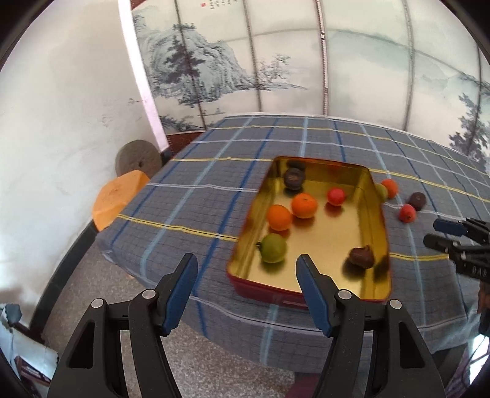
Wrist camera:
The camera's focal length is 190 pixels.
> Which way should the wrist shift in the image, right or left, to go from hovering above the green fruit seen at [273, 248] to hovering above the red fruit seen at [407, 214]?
right
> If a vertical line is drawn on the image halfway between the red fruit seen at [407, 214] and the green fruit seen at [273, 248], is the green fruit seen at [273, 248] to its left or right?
left
